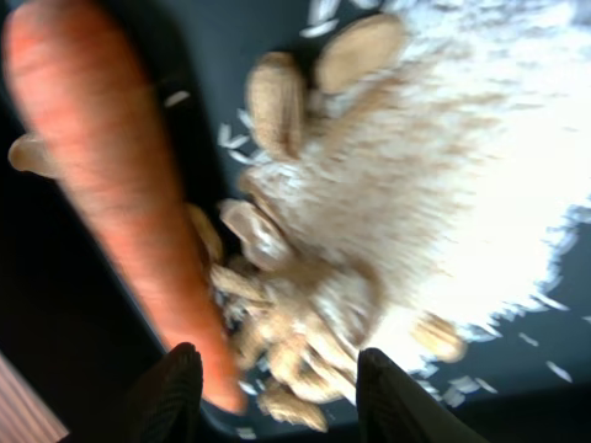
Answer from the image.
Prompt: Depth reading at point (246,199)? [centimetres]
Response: 11.5

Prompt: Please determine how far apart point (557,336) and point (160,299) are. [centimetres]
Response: 12.7

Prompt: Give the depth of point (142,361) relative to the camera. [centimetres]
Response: 14.2

